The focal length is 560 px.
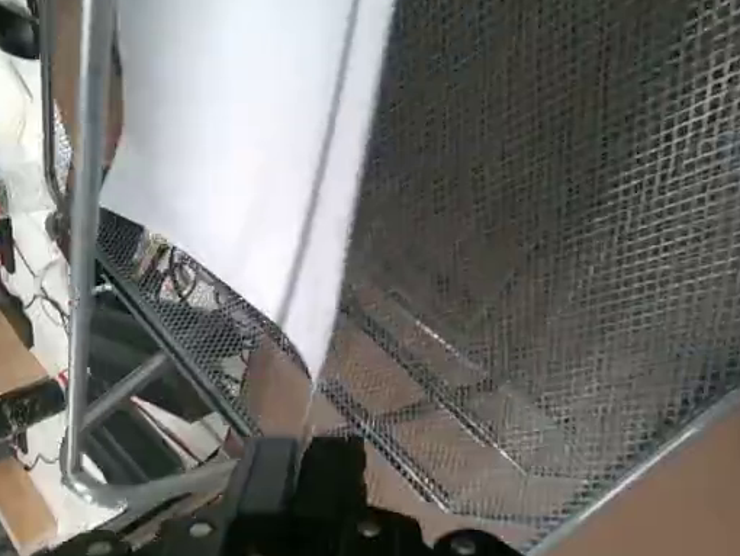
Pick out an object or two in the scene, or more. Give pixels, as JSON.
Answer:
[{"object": "mesh floor", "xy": [568, 228]}]

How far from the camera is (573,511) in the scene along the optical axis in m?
0.202

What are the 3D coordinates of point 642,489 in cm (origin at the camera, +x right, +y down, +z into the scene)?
(17.1, 13.4, 35.7)

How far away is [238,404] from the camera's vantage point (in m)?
0.284

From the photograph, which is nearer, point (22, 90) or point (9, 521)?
point (22, 90)

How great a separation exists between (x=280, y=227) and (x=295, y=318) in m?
0.047

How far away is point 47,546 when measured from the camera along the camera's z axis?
1.560 metres

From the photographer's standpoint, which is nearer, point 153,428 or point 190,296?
point 190,296

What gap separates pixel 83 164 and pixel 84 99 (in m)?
0.018

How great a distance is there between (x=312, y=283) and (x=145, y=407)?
71.0cm

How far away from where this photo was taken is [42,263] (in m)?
0.957

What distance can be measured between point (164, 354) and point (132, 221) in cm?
8.7

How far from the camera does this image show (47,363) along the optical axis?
112.5 centimetres

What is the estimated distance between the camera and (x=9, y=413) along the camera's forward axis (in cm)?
104.6

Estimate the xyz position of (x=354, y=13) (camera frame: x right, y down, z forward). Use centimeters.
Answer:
(-0.6, -9.6, 20.5)

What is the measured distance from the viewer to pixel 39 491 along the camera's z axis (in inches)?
61.06

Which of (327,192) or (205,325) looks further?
(205,325)

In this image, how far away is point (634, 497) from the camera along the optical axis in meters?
0.361
